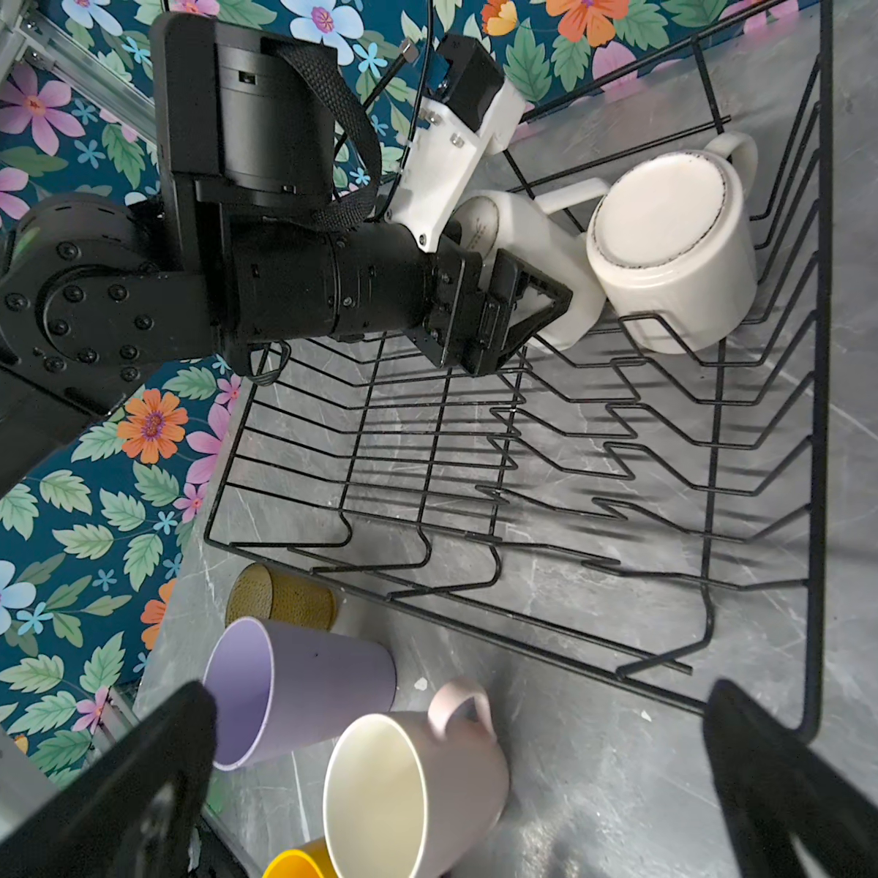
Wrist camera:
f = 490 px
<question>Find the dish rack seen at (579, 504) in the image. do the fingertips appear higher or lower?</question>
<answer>In the image, the fingertips appear lower than the dish rack seen at (579, 504).</answer>
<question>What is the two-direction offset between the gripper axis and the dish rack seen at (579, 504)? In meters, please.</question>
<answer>Go 0.097 meters right and 0.119 meters down.</answer>
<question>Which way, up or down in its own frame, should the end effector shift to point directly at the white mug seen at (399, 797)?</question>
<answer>Move the gripper down.</answer>
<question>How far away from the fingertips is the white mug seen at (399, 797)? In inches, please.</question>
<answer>About 11.4 inches.</answer>
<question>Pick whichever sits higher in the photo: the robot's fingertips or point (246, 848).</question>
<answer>The robot's fingertips are higher in the photo.</answer>
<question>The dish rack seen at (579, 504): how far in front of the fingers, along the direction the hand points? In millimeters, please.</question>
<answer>237 millimeters forward.</answer>
